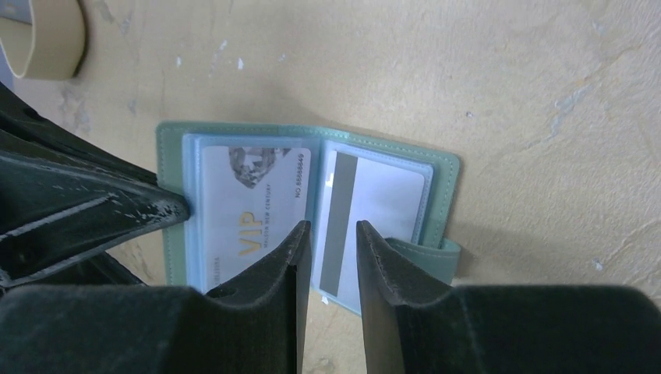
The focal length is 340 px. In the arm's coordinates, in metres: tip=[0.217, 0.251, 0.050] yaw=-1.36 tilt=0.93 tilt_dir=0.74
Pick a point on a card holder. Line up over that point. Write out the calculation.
Card holder: pixel (391, 167)
Spot straight below the gripper: (370, 214)
Gap right in the image ≈ 0.012 m
Gap up in the image ≈ 0.025 m
Image right, in the arm's axes = (cos(yaw), sin(yaw)) = (cos(-1.36), sin(-1.36)) = (0.209, -0.978)
Image up, in the arm's axes = (-sin(yaw), cos(yaw)) = (0.978, 0.209)
Move = gap right · image right + gap up · image up = 0.012 · (0.209, -0.978) + 0.025 · (0.978, 0.209) = (0.027, -0.007) m
New position = tip + move = (0.217, 0.251) + (0.027, -0.007) = (0.244, 0.244) m
Distance to move = √(0.027² + (-0.007)²) = 0.028 m
Already lined up (within 0.02 m)? 0.028 ≥ 0.02, so no
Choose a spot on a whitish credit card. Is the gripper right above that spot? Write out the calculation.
Whitish credit card: pixel (256, 177)
Spot straight below the gripper: (370, 214)
Gap right in the image ≈ -0.047 m
Gap up in the image ≈ 0.020 m
Image right, in the arm's axes = (cos(yaw), sin(yaw)) = (cos(-1.36), sin(-1.36)) = (0.209, -0.978)
Image up, in the arm's axes = (-sin(yaw), cos(yaw)) = (0.978, 0.209)
Move = gap right · image right + gap up · image up = -0.047 · (0.209, -0.978) + 0.020 · (0.978, 0.209) = (0.010, 0.050) m
New position = tip + move = (0.217, 0.251) + (0.010, 0.050) = (0.227, 0.301) m
Distance to move = √(0.010² + 0.050²) = 0.051 m
Lined up (within 0.02 m)? 0.051 ≥ 0.02, so no
